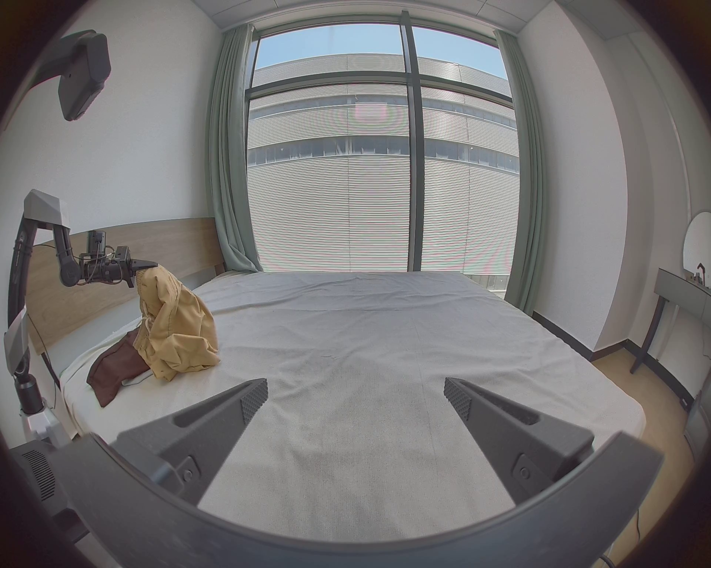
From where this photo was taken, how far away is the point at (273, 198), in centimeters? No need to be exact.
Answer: about 139 cm
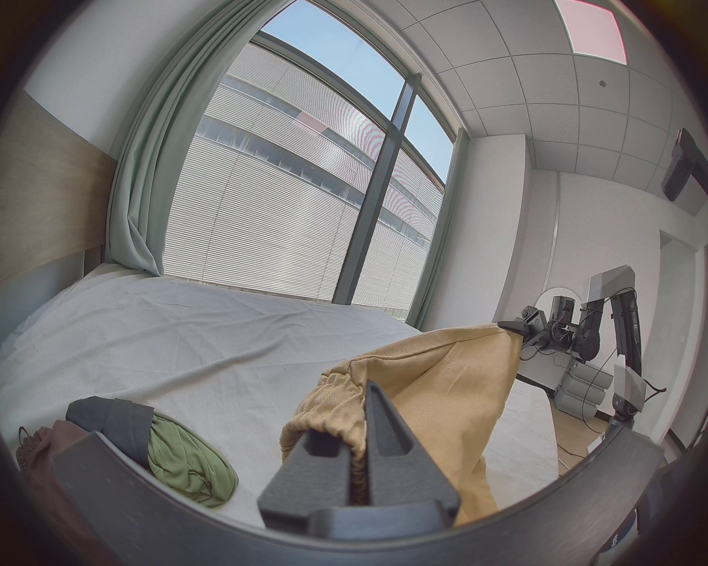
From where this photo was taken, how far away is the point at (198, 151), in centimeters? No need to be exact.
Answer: about 69 cm
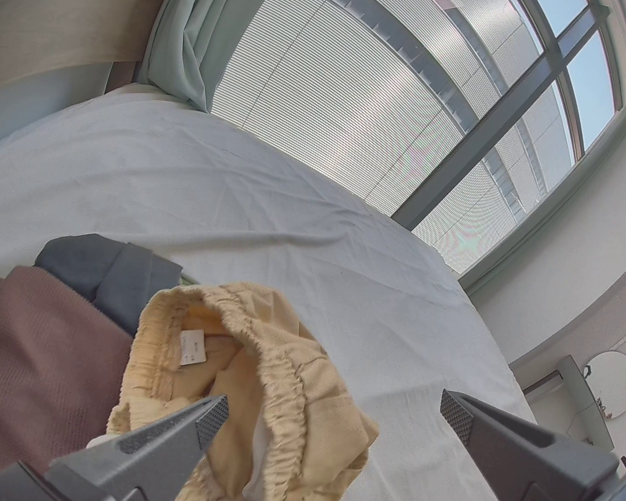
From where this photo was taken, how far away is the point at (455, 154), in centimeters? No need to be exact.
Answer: about 122 cm
